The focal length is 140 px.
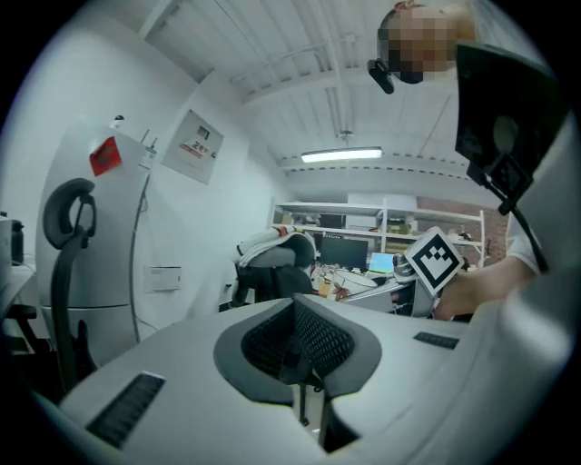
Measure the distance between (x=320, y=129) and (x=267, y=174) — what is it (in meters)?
1.225

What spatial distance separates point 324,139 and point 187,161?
205.0 centimetres

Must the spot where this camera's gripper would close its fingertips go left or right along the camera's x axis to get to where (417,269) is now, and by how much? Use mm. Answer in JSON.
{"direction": "right", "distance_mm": 151}

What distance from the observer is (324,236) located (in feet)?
6.101

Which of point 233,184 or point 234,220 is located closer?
point 233,184

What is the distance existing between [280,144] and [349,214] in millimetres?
1909

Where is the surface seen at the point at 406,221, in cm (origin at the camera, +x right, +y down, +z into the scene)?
(191.1, -16.3, 193.1)

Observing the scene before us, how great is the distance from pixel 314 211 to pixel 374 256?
5.138ft

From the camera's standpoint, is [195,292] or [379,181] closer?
[195,292]

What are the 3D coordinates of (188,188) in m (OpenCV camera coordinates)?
(-0.908, -0.369, 0.998)

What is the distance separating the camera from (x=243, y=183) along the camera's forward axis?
1890mm

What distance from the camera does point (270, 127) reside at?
75.51 inches

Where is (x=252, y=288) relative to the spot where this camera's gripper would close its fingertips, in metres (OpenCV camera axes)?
(-0.393, 0.501, 1.124)

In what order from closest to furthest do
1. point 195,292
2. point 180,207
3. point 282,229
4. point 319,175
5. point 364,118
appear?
point 282,229 < point 180,207 < point 195,292 < point 364,118 < point 319,175

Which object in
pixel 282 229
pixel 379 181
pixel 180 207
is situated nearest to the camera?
pixel 282 229

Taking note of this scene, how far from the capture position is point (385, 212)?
185.9 centimetres

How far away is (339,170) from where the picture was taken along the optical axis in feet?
9.491

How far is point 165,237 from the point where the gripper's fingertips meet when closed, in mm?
1259

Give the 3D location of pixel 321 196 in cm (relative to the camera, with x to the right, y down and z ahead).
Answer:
(77.8, -92.2, 359.4)

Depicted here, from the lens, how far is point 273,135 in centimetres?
210.8

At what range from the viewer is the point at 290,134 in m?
2.053

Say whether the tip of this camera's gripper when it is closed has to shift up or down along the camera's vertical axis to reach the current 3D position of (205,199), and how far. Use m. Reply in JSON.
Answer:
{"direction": "up", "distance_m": 0.358}

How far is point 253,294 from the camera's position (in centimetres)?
124.5

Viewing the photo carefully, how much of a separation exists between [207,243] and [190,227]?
0.261 m

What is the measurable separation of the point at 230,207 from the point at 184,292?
1014 mm

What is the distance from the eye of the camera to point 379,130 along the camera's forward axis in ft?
5.113
